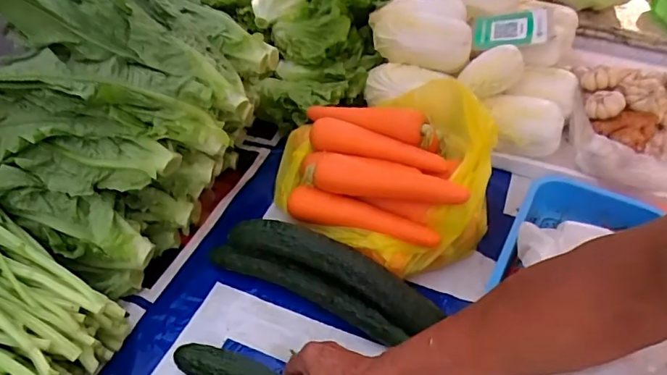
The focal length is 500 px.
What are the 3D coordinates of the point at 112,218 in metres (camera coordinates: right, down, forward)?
(-0.262, 0.037, 0.588)

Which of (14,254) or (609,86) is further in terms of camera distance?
(609,86)

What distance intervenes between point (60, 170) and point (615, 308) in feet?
1.867

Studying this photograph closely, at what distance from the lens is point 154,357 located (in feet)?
1.930

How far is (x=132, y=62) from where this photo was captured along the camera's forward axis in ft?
2.006

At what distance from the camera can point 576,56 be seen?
1.068 m

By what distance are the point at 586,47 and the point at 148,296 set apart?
1.013m

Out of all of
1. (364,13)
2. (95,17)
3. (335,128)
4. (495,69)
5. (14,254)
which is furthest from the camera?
(364,13)

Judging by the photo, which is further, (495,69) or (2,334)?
(495,69)

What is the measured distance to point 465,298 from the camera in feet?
2.201

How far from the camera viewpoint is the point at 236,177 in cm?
84.0

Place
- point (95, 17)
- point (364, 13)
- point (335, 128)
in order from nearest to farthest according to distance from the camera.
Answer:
point (95, 17) → point (335, 128) → point (364, 13)

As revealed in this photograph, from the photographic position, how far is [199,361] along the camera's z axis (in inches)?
21.36

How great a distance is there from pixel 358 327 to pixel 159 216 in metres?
0.299

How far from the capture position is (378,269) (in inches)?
23.27

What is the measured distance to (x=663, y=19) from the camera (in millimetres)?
1123

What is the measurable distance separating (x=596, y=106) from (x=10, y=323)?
857 mm

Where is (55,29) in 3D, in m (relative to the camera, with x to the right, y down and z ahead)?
(-0.336, -0.191, 0.598)

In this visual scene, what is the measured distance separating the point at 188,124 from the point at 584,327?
462mm

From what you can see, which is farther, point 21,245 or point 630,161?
point 630,161

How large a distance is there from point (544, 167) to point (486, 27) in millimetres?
280

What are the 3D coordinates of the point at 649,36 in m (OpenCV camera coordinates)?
(0.678, -0.324, 1.062)

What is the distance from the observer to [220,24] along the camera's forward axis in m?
0.695
